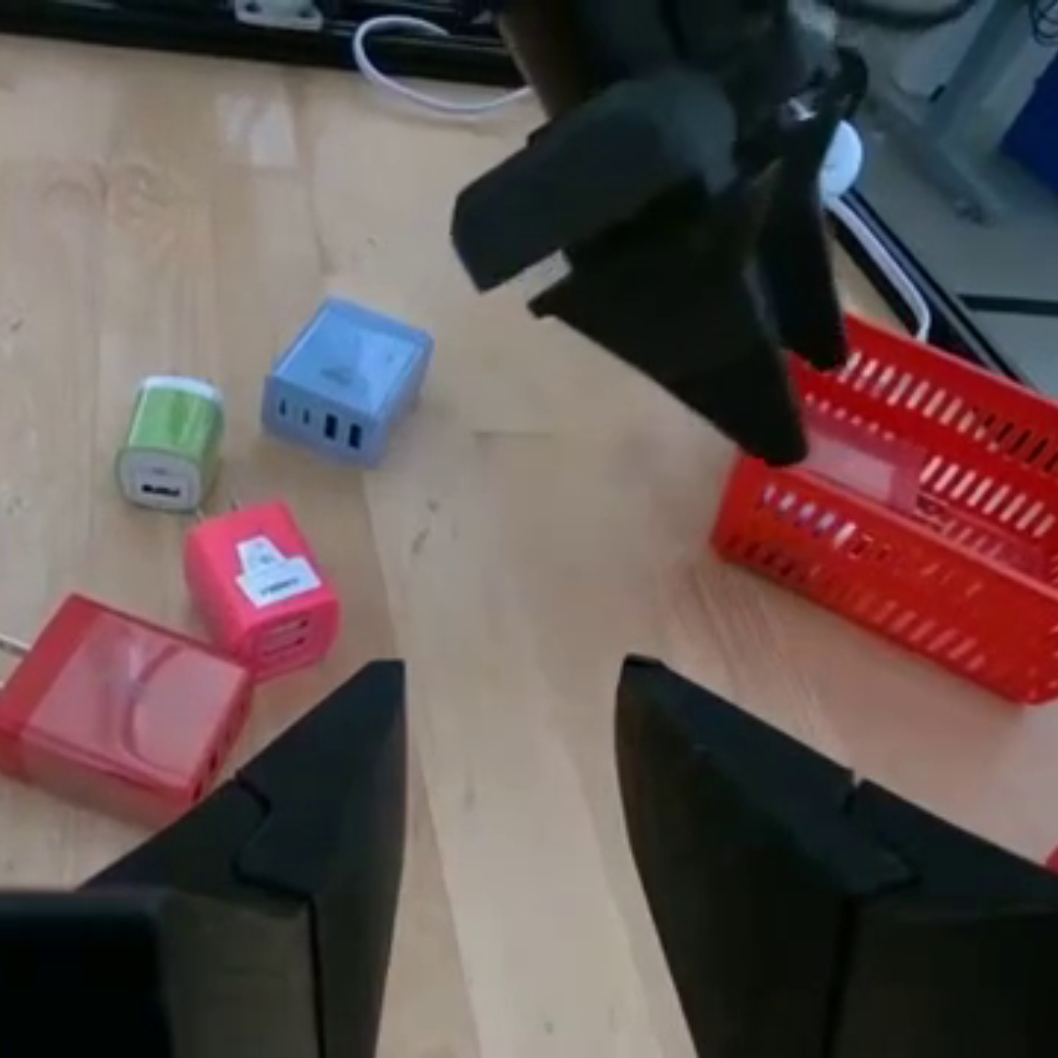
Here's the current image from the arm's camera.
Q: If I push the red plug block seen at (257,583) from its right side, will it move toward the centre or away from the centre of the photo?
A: away from the centre
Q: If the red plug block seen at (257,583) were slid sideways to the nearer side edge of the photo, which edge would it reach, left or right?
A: left
